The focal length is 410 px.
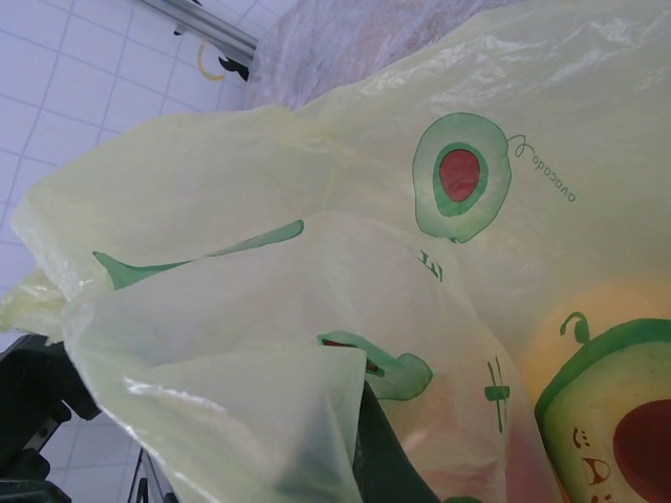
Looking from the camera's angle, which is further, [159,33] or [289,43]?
[159,33]

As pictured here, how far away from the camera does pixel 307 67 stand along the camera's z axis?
530 mm

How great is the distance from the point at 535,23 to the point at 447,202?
0.11 m

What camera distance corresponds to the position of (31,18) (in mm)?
621

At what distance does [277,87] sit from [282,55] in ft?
0.20

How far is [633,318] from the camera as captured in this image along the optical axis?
0.509ft

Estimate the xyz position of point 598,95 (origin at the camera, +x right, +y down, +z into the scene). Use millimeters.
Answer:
(122, -73, 191)

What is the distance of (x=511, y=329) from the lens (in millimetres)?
199

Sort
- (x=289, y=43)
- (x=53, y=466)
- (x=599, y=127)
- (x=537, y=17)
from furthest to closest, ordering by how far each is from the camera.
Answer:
(x=53, y=466) → (x=289, y=43) → (x=537, y=17) → (x=599, y=127)

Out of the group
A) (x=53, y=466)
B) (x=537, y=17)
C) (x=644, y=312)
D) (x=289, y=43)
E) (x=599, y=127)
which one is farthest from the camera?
(x=53, y=466)

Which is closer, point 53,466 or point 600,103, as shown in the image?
point 600,103

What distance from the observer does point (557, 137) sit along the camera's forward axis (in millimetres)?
201

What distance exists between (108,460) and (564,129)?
33.50 inches

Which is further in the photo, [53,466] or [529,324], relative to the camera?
[53,466]

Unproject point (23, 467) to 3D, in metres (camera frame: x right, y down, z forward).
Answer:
(-0.177, 0.121, 0.228)

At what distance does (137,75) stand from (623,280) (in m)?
0.78

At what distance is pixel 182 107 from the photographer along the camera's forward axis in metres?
0.75

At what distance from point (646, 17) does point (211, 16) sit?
2.409ft

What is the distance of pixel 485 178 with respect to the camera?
0.22 meters

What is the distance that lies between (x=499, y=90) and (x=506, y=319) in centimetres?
12.4

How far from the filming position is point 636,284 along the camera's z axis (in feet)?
0.53

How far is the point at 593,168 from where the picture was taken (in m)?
0.19

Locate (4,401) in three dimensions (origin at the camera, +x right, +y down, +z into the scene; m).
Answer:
(-0.191, 0.085, 0.231)
